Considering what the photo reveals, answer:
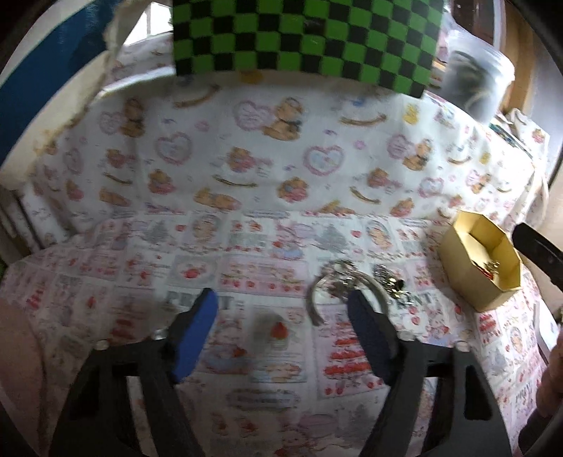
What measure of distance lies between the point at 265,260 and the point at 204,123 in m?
0.122

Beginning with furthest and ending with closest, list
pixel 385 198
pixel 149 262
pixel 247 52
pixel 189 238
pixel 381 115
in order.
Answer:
pixel 385 198 > pixel 189 238 > pixel 149 262 > pixel 381 115 > pixel 247 52

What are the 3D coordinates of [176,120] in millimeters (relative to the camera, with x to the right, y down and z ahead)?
(-82, -91, 140)

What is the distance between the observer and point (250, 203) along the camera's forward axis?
0.213 meters

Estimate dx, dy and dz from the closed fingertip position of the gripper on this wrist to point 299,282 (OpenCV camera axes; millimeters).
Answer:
(16, 3, 37)

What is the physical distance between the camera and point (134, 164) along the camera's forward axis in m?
0.165

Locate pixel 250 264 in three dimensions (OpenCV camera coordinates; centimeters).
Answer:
(-2.4, 2.4, 17.3)

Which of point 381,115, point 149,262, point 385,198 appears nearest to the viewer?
point 381,115

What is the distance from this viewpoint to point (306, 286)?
0.165 meters

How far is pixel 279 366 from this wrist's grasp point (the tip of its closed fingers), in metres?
0.052

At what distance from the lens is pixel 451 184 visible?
0.190 m

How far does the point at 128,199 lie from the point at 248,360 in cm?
20.6

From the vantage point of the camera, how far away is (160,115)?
135 millimetres

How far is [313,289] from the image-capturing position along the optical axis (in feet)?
0.538

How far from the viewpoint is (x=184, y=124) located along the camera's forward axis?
0.144 m

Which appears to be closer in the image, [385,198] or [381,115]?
[381,115]

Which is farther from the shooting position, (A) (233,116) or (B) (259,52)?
(A) (233,116)

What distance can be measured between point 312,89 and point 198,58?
83mm

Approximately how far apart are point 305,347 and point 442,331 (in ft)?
0.415

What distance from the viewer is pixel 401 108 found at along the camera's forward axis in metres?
0.134

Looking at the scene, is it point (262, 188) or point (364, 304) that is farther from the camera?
point (262, 188)

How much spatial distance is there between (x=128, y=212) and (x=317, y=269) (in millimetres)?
217

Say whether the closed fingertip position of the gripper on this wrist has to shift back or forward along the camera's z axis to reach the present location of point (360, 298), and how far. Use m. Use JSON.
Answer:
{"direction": "back", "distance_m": 0.032}

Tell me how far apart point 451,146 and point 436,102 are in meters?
0.052

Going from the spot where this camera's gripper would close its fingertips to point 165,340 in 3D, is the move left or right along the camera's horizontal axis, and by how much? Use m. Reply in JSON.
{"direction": "left", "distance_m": 0.044}

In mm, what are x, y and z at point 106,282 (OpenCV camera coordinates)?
(-160, 44, 149)

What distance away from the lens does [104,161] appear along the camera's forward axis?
155mm
